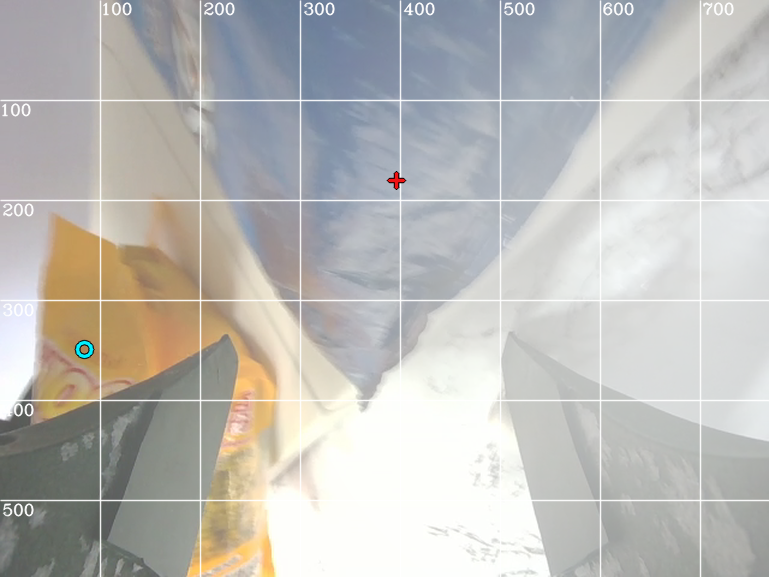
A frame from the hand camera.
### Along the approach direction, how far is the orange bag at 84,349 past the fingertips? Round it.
4cm

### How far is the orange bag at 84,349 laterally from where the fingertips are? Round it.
left: 13cm

